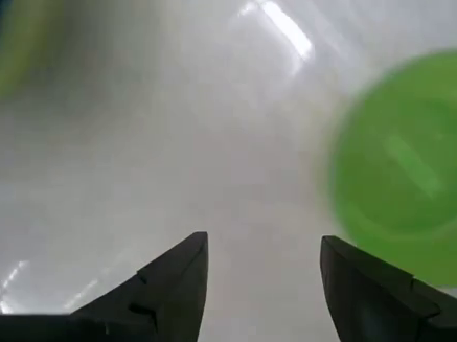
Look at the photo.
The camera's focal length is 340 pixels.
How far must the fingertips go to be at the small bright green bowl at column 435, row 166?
about 14.5 cm
